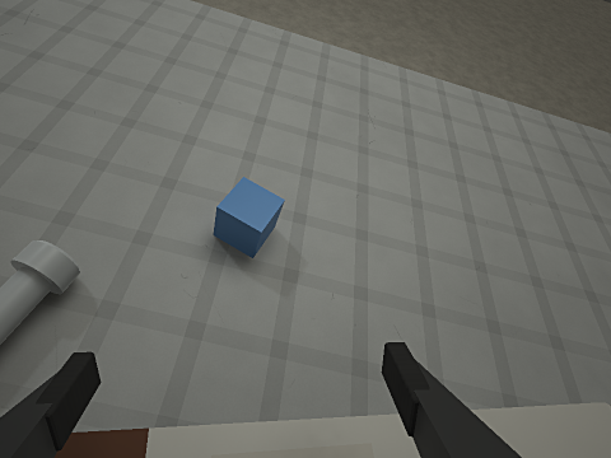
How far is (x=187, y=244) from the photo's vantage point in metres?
0.193

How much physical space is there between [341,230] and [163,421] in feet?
0.477

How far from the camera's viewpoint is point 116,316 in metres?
0.161

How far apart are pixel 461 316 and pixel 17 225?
0.836 ft

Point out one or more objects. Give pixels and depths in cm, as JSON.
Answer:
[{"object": "block", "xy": [247, 216], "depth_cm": 18.2}]

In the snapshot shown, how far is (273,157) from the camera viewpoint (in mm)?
253

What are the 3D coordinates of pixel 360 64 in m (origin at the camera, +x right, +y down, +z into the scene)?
(0.056, -0.171, 0.367)

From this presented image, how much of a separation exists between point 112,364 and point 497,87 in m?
2.256

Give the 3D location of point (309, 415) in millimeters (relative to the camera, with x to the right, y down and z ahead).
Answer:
(2, 86, 162)

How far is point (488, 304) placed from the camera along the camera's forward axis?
0.758 feet

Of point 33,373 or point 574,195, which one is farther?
point 574,195

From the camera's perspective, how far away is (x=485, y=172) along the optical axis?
12.41 inches

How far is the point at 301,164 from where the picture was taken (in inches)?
10.10

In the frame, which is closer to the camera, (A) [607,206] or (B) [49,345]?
(B) [49,345]

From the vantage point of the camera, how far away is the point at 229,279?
0.620 ft

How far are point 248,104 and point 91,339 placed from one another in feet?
0.668

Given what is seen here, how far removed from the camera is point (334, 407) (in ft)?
0.549

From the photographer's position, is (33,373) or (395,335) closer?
(33,373)
